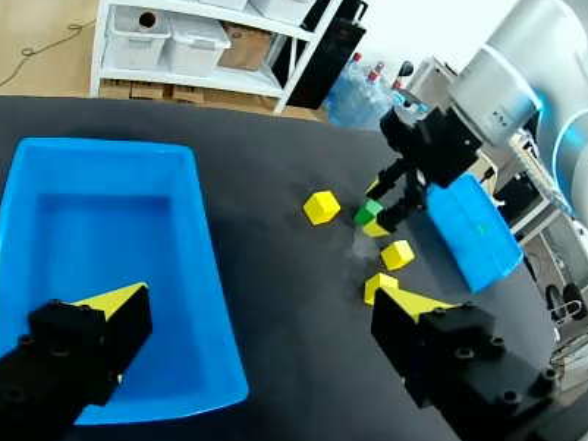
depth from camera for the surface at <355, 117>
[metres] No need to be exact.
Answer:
1.9 meters.
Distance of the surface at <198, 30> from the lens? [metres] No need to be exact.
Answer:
1.3 meters.
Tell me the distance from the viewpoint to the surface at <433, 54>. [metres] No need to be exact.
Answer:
2.5 meters.
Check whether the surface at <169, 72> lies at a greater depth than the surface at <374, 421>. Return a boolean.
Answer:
True
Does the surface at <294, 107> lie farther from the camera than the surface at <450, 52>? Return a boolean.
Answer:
False
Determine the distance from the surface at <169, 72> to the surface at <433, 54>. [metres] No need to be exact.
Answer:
2.5 meters.
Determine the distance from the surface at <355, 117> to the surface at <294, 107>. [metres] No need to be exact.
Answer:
0.4 meters.
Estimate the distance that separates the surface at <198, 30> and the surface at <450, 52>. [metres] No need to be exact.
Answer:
2.5 meters.
